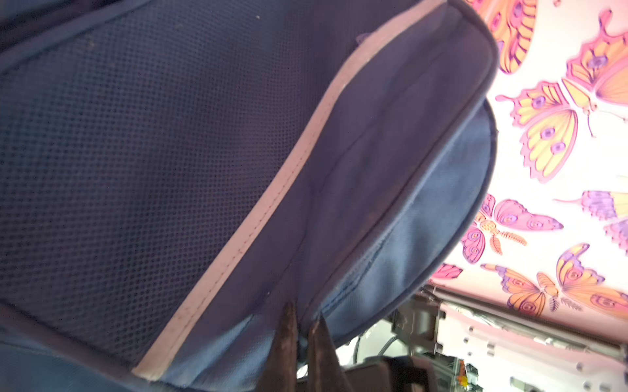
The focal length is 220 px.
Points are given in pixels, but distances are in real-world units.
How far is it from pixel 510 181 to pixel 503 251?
0.601ft

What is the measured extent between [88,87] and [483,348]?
496mm

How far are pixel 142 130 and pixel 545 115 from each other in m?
0.643

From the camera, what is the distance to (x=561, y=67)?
390 millimetres

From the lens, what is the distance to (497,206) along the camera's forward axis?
533mm

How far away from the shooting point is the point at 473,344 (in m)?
0.333

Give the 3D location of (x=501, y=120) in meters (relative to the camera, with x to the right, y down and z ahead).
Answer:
(0.425, -0.140, 0.466)

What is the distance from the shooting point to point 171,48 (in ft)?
0.297

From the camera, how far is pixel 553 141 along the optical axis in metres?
0.433

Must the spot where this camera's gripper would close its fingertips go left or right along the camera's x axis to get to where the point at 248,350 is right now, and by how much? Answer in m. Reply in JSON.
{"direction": "left", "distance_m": 0.024}

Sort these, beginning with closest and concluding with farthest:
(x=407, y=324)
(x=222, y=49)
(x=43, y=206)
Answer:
1. (x=43, y=206)
2. (x=222, y=49)
3. (x=407, y=324)

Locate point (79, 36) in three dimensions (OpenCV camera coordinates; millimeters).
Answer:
(-77, -51, 77)

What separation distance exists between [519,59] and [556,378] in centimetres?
48.3

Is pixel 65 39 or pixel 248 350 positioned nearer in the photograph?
pixel 65 39

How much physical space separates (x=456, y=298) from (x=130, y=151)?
0.871 meters

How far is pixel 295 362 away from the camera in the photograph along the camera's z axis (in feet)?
0.210

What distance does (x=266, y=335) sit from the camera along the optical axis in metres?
0.103

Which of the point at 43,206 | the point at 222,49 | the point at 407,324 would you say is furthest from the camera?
the point at 407,324

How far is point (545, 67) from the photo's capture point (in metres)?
0.401

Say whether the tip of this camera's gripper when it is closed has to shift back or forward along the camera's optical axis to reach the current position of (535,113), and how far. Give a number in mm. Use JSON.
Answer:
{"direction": "forward", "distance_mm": 337}

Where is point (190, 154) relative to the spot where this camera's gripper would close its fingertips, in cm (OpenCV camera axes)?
(-4.7, -6.6, 0.1)

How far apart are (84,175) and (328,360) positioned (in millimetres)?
98

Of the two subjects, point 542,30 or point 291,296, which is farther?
point 542,30

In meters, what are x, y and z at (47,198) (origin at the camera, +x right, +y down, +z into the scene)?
(-0.083, 0.002, 0.072)

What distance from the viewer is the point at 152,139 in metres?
0.087

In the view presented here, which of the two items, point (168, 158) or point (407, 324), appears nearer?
point (168, 158)

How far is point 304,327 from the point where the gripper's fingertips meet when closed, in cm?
1.4
